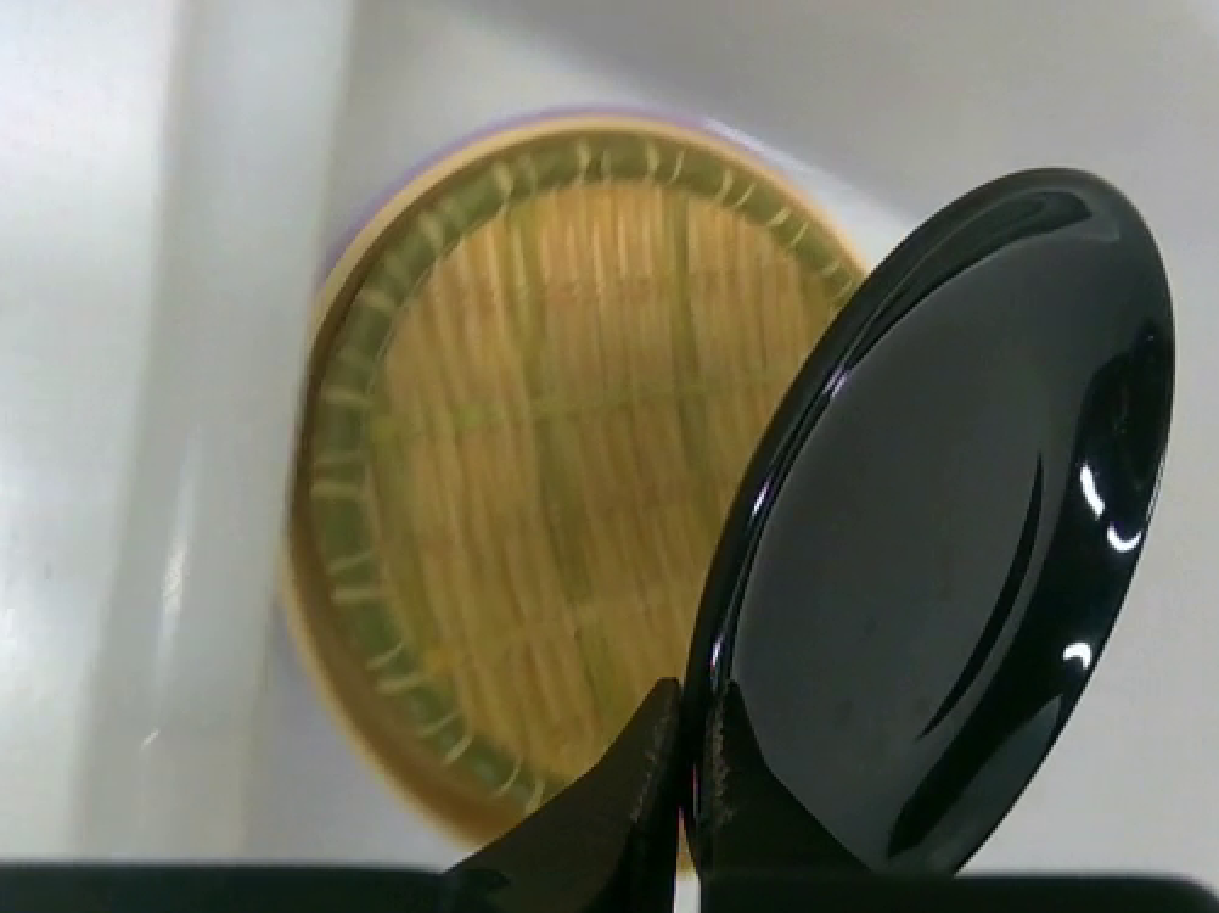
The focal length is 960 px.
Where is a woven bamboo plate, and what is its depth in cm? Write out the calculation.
Pixel: (565, 334)
Endpoints: (374, 761), (664, 125)
Size in the image = √((664 − 374)² + (761 − 125)²) = 699 px
Physical size ≈ 16.6 cm
Distance = focal length × physical size ÷ size in the image = 960 × 16.6 ÷ 699 = 22.8 cm
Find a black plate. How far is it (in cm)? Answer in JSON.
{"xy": [925, 556], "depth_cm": 18.3}
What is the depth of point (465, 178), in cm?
20.8
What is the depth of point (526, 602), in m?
0.230
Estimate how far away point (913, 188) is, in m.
0.323
